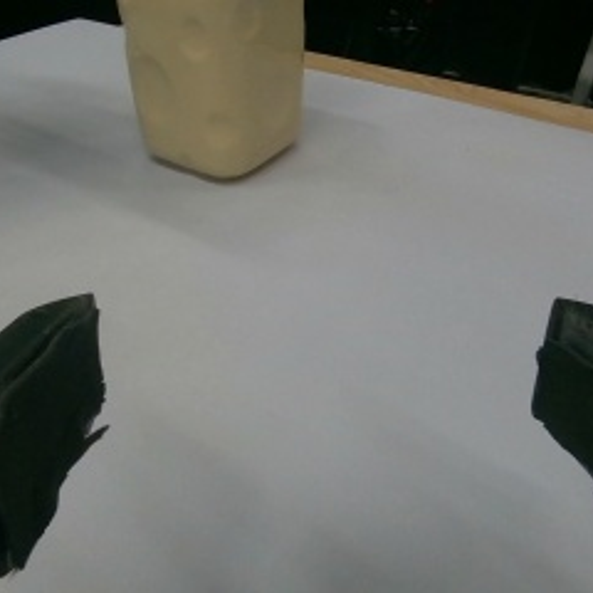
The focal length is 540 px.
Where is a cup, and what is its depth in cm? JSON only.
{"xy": [218, 80], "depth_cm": 27.4}
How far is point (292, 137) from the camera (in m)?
0.338
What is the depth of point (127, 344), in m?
0.222
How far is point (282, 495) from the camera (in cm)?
17.0
